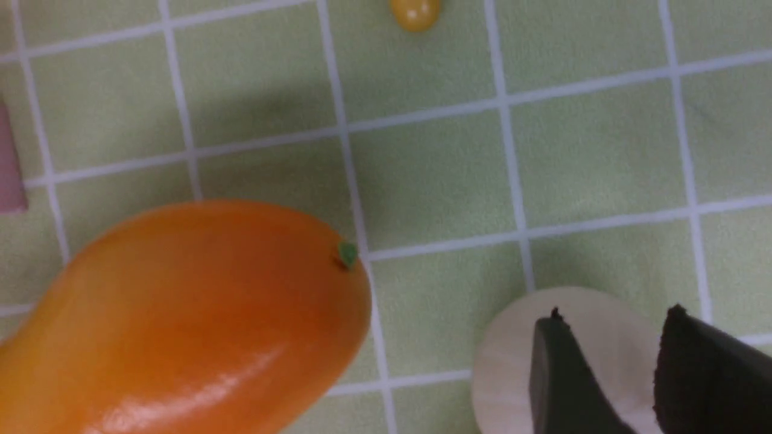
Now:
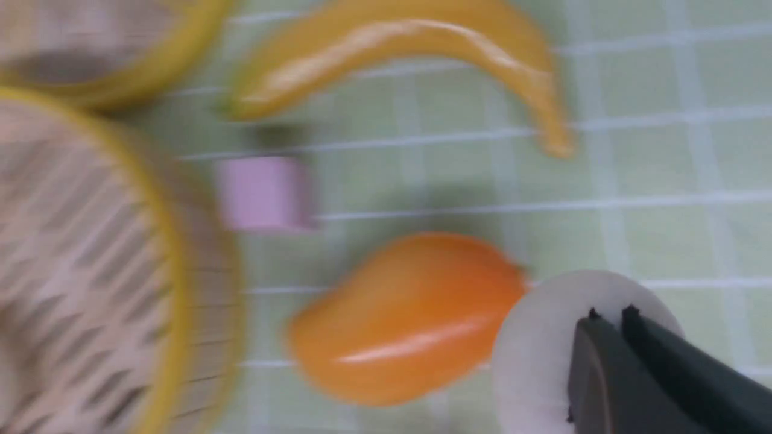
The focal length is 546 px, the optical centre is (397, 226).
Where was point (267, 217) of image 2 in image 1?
out of view
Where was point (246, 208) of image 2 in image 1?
out of view
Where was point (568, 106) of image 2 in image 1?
out of view
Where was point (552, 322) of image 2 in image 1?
moved
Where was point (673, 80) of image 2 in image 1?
out of view
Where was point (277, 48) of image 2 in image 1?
out of view
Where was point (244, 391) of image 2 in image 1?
out of view
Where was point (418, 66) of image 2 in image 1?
out of view
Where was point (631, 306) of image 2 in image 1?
on the gripper
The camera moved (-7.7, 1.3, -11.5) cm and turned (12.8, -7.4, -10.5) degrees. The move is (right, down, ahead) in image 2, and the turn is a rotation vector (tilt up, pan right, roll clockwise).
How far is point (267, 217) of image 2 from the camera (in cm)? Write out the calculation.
Match in image 1: out of view, so can't triangulate
Estimated depth: about 28.0 cm
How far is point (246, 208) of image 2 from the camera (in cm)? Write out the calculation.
Match in image 1: out of view, so can't triangulate
Estimated depth: about 28.3 cm
